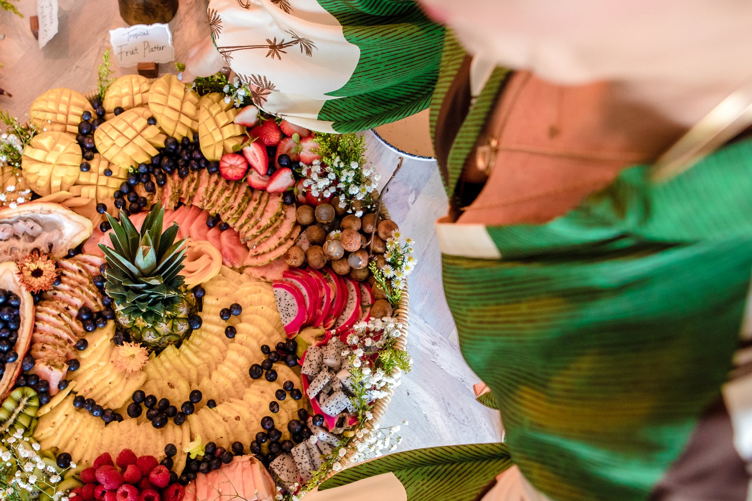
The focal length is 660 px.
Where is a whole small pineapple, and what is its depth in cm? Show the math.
Position in the image: (147, 280)
Edge pixels: (122, 213), (163, 345)
Apparent size = √((163 − 122)² + (345 − 213)²) = 138 px
Actual size ≈ 15.5 cm
Depth = focal length × actual size / apparent size = 660 × 15.5 / 138 = 74.1 cm
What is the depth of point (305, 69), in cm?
65.5
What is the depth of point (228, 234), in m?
0.875
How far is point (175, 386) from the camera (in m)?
0.858
